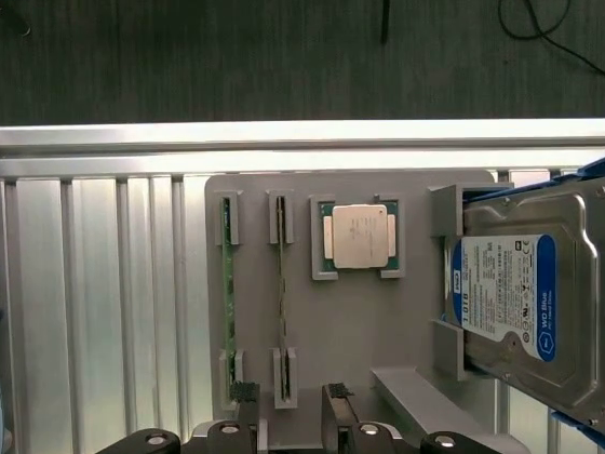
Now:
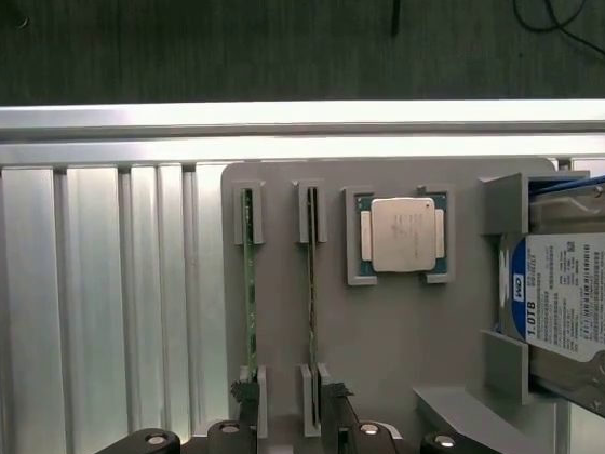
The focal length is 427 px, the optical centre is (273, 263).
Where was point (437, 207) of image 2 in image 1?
[389, 212]
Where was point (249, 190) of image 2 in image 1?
[227, 199]
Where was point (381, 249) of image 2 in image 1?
[341, 248]
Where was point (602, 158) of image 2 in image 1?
[535, 170]
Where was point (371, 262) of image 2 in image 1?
[332, 260]
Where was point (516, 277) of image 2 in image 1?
[455, 272]
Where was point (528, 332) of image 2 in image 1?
[463, 319]
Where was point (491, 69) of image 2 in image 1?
[477, 76]
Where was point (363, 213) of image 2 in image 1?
[325, 218]
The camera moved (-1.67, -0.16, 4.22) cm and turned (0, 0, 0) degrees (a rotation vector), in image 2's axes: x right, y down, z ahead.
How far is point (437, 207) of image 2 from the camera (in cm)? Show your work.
In image 1: (389, 212)
Lens distortion: small
Without the rotation = (389, 212) rotated by (0, 0, 0) degrees = (389, 212)
Shift in x = 389 − 437 = -48 px
Pixels from centre = 389 − 273 = 116 px
Depth = (focal length × move right − pixels from centre × move ahead) / shift = (427 × (-1.67) − 116 × 4.22) / (-48) = (-713.09 − 489.52) / (-48) = -1202.61 / (-48) = 25.1 cm
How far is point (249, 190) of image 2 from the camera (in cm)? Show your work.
In image 1: (227, 199)
Lens distortion: small
Without the rotation = (227, 199) rotated by (0, 0, 0) degrees = (227, 199)
Shift in x = 227 − 249 = -22 px
Pixels from centre = 227 − 273 = -46 px
Depth = (focal length × move right − pixels from centre × move ahead) / shift = (427 × (-1.67) − (-46) × 4.22) / (-22) = (-713.09 − (-194.12)) / (-22) = -518.97 / (-22) = 23.6 cm
